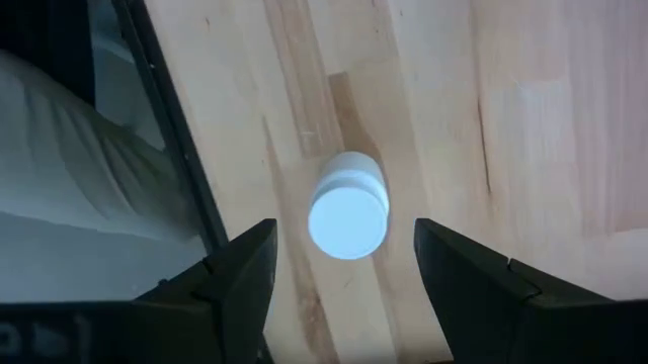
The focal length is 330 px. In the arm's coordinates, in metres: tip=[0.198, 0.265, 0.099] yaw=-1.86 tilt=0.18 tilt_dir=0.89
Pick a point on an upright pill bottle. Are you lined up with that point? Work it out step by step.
Upright pill bottle: pixel (347, 206)
Going straight down, the gripper lands at: (361, 198)
Gap right in the picture ≈ -0.006 m
Gap up in the picture ≈ -0.005 m
Picture right, in the arm's axes = (cos(yaw), sin(yaw)) = (cos(-1.86), sin(-1.86)) = (-0.285, -0.958)
Picture up, in the arm's axes = (-sin(yaw), cos(yaw)) = (0.958, -0.285)
Move = gap right × picture right + gap up × picture up = -0.006 × (-0.285, -0.958) + (-0.005) × (0.958, -0.285) = (-0.003, 0.007) m
New position = tip + move = (0.198, 0.265) + (-0.003, 0.007) = (0.195, 0.272) m
Distance to move = √((-0.003)² + 0.007²) = 0.008 m
Lined up (within 0.02 m)? 0.008 < 0.02, so yes
